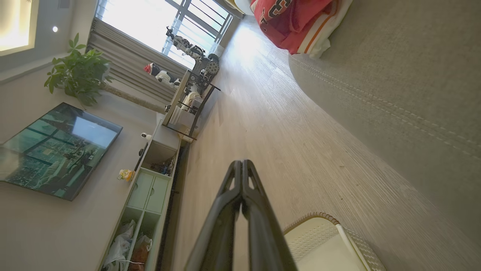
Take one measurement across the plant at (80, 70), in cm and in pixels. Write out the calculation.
True span ≈ 84.0 cm
Endpoints: (67, 94), (92, 49)
Apparent span = √((92 - 67)² + (94 - 49)²) = 51 px
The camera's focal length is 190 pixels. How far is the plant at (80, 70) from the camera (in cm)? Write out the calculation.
Distance = focal length × true span / apparent span = 190 × 84.0 / 51 = 312.9 cm
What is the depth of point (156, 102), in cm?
327.0
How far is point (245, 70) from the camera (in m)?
1.855
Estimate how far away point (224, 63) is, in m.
2.951
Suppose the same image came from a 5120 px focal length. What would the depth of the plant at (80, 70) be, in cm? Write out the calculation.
Distance = focal length × true span / apparent span = 5120 × 84.0 / 51 = 8432.9 cm
